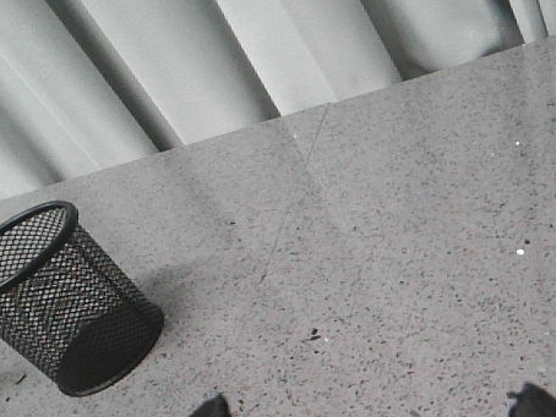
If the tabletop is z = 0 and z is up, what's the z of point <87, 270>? 6.5 centimeters
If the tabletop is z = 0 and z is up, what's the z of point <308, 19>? 8.3 centimeters
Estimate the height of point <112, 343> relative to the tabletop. 1.9 centimeters
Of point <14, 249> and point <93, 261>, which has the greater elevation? Point <14, 249>
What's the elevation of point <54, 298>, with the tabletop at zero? 6.7 centimeters
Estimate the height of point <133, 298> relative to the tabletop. 2.6 centimeters
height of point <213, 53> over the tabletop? 7.7 centimeters
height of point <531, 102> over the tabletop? 0.0 centimeters
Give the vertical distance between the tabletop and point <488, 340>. 0.0 centimeters
